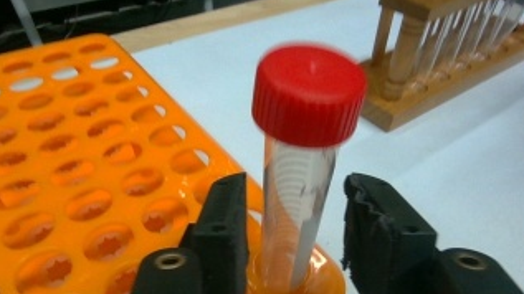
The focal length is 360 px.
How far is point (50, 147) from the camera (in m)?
0.17
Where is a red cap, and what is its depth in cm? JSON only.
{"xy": [309, 80], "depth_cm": 6.2}
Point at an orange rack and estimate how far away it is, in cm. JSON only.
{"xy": [68, 167], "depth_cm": 15.8}
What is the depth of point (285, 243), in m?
0.10
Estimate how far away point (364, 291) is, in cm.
8.7
